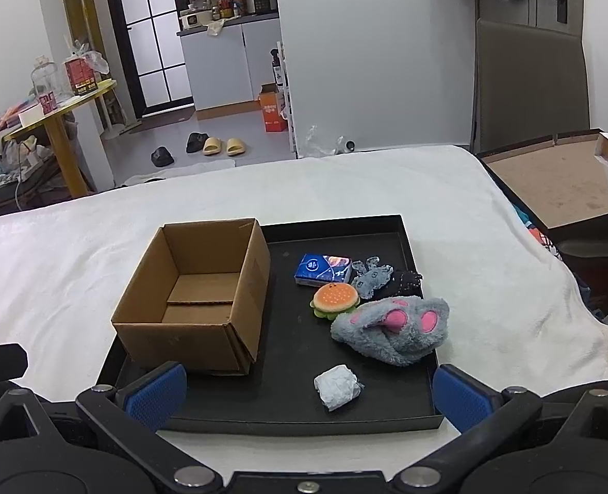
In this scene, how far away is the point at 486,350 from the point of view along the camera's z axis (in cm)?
41.5

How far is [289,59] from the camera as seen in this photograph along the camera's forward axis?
1.62 meters

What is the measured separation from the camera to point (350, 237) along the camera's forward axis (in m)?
0.62

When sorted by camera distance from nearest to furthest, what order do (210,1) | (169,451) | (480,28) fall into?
(169,451) < (480,28) < (210,1)

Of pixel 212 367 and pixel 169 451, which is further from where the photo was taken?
pixel 212 367

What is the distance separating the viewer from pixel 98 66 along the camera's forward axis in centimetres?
111.6

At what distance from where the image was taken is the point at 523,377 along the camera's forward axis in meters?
0.38

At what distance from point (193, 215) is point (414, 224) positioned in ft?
1.44

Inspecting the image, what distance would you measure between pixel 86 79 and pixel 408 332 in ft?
4.33

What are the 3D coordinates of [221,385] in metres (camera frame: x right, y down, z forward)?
(-0.098, 0.163, 0.428)

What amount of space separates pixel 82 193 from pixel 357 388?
139.9cm

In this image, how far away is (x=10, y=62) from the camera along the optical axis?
4.416ft

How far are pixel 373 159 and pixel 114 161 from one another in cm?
221.0

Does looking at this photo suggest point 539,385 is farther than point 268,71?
No

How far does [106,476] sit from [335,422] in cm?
33.5

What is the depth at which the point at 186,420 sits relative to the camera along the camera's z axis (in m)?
0.36

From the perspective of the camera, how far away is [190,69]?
2.63 m

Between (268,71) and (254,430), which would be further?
(268,71)

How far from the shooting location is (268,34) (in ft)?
8.15

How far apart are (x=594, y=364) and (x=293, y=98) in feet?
5.42

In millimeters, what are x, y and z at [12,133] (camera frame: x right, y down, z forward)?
(-933, -385, 938)

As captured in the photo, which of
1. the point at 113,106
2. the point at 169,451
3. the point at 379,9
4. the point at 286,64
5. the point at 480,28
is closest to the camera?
the point at 169,451

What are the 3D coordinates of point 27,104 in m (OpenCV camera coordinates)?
(-1.008, -0.540, 1.071)
